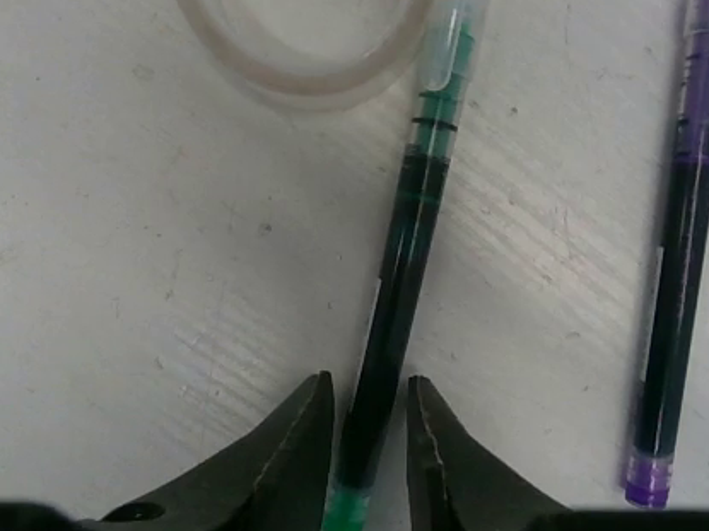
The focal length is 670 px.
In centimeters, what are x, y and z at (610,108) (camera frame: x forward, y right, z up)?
(14.2, 5.5, 3.4)

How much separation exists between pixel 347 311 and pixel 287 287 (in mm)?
14

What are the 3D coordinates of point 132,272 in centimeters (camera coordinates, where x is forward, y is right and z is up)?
(14.8, -4.8, -0.2)

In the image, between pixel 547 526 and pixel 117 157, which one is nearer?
pixel 547 526

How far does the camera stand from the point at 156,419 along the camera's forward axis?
0.15 meters

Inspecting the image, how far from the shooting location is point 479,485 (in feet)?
0.27

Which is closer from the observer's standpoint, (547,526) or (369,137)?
(547,526)

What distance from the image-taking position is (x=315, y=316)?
148 millimetres

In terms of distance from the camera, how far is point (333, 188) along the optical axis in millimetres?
146

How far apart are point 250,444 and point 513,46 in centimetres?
9.7

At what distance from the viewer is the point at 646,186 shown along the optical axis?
0.14 metres

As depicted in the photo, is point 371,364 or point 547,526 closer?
point 547,526

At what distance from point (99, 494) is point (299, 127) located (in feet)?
0.31

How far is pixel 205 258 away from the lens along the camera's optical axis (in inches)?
5.81

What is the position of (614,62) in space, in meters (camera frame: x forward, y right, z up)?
(0.142, 0.055, 0.043)

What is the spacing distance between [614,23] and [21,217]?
0.435 feet

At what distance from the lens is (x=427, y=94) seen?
13.8 cm

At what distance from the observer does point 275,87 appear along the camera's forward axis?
145mm

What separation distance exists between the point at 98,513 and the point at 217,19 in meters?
0.11

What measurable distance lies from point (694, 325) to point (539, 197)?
0.151 feet

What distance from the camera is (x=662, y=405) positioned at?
0.14 m
